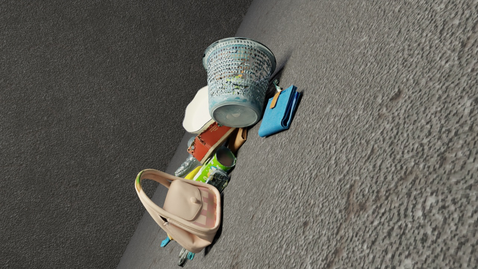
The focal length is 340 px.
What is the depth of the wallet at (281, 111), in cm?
80.7
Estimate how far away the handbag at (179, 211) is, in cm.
86.7
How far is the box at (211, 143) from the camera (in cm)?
105.2
